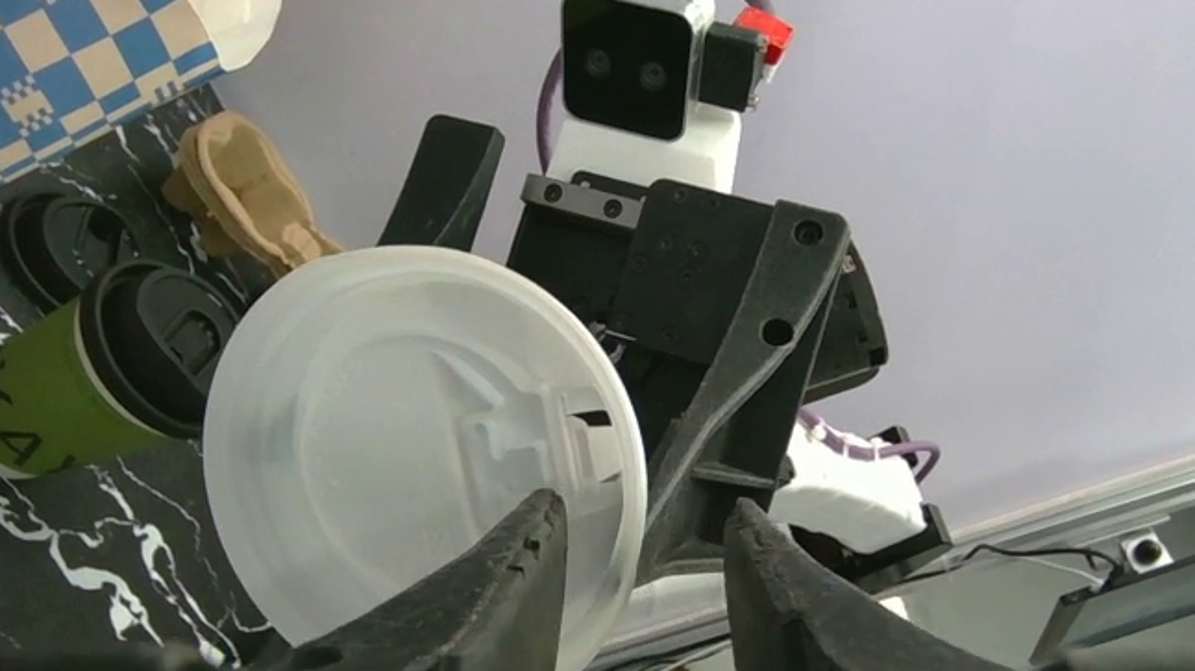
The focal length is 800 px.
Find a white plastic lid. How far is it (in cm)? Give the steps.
Position in the image: (415, 374)
Edge pixels: (205, 421), (644, 486)
Apparent size = sqrt((644 - 205)**2 + (486 - 421)**2) = 444 px
True size ~ 8.6 cm
Depth = focal length * true size / apparent size = 800 * 8.6 / 444 = 15.5 cm
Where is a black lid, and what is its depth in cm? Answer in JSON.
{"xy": [158, 318], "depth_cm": 35.6}
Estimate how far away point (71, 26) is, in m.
0.20
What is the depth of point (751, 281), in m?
0.21
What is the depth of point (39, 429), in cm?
36.2
